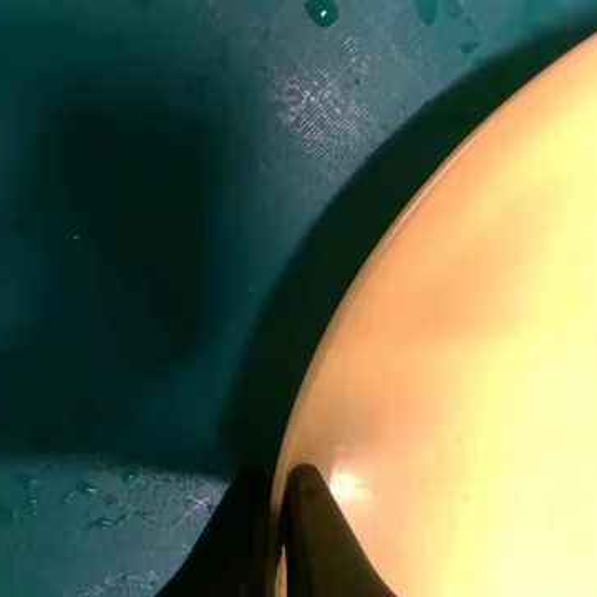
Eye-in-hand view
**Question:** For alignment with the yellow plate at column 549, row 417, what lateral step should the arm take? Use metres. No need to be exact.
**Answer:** 0.05 m right, roughly.

